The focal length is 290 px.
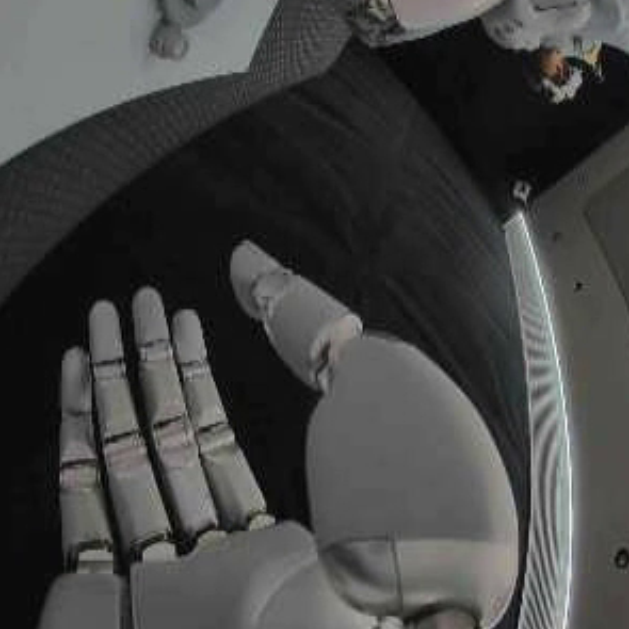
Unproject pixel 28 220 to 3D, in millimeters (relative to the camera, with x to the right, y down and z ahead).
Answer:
(-188, -59, 129)

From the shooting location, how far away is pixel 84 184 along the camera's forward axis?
0.550 feet

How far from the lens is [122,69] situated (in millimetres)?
133

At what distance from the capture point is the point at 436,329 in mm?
1165

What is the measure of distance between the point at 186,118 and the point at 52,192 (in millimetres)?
157

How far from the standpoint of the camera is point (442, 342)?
45.90 inches

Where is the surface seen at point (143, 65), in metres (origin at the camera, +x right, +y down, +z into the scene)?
(-0.109, -0.142, 0.149)

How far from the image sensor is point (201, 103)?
263mm

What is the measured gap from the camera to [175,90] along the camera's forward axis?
0.690ft

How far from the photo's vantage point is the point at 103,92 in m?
0.130

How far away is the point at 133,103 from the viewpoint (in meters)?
0.171

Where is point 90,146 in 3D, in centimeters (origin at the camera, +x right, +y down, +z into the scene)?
(-15.3, -10.3, 15.3)

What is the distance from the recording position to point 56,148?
12.3 cm
